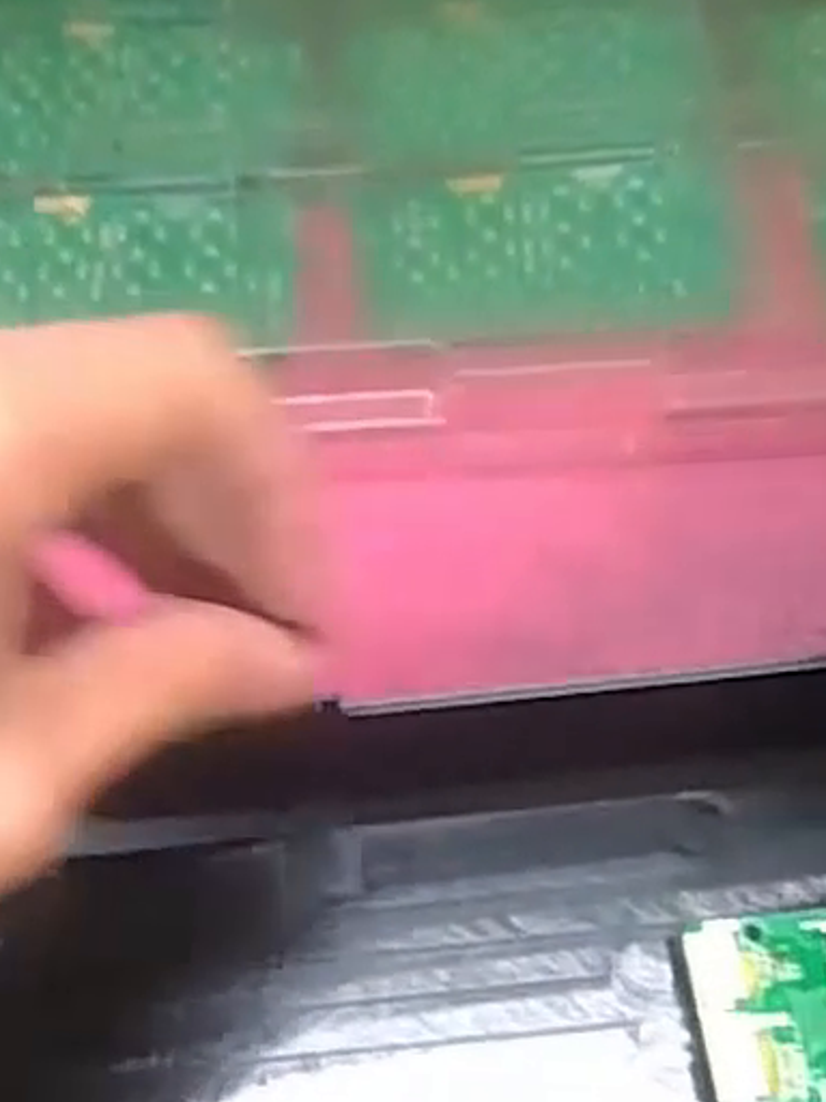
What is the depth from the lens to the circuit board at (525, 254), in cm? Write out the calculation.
Edges: (363, 276), (737, 229)
True span across the line of sight ~ 9.6 cm
Span in pixels = sqrt((737 - 363)**2 + (276 - 229)**2) = 377 px
Focal length ~ 1420 px
Depth = focal length * true span / span in pixels = 1420 * 9.6 / 377 = 36.2 cm
